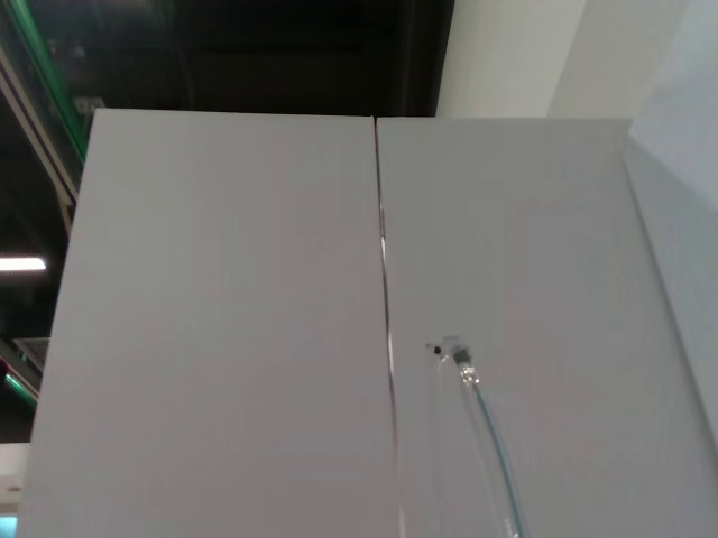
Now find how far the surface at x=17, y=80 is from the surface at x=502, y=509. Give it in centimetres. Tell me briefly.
The distance is about 336.9 cm.
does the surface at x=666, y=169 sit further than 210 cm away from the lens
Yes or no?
no
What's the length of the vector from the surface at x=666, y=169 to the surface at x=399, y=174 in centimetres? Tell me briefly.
~33.6 cm
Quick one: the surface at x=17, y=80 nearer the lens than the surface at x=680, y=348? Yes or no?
no
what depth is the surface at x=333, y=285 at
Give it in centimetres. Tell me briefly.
Estimated at 83.8 cm.
